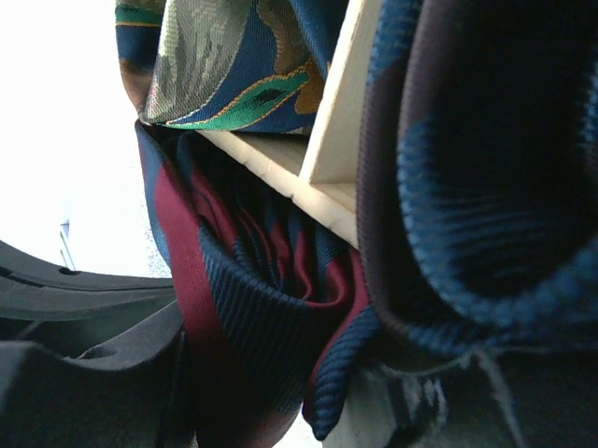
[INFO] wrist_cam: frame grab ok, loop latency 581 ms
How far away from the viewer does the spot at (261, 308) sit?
About 8.1 cm
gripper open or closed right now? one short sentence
The gripper is at least partly open, with fabric between its fingers.
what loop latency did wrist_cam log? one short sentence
The logged loop latency was 581 ms.
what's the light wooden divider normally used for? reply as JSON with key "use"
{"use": "keeping stored items separated"}
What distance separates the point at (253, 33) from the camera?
About 9.0 cm
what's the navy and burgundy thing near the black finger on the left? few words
a striped necktie
